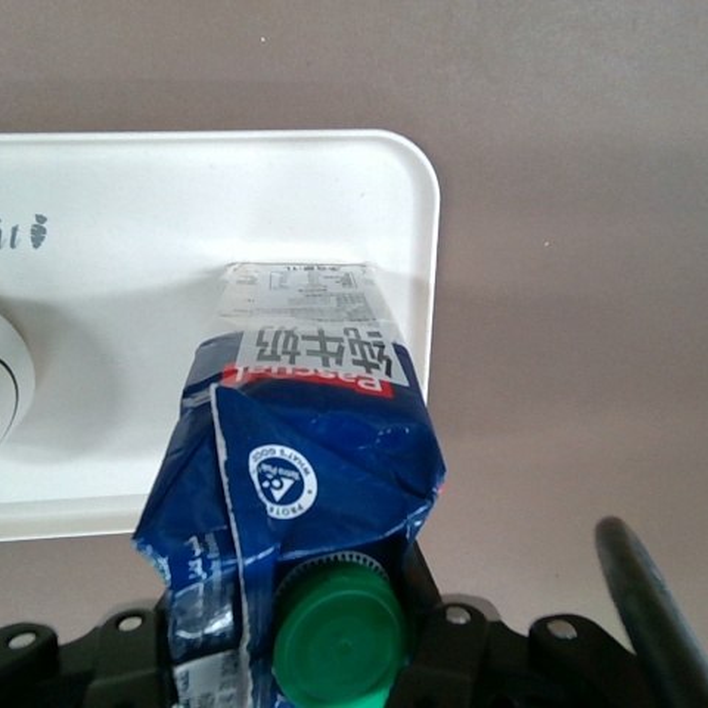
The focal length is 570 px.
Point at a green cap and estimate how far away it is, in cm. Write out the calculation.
Location: (339, 648)
Endpoints: (276, 634), (404, 634)
Span in pixels = 404 − 276 = 128 px
Actual span ≈ 2.7 cm
Depth = focal length × actual span ÷ span in pixels = 570 × 2.7 ÷ 128 = 12.0 cm
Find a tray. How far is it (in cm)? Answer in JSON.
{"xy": [101, 239], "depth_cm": 28.0}
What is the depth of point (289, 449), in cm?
13.2
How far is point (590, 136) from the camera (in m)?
0.290
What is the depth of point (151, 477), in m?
0.335
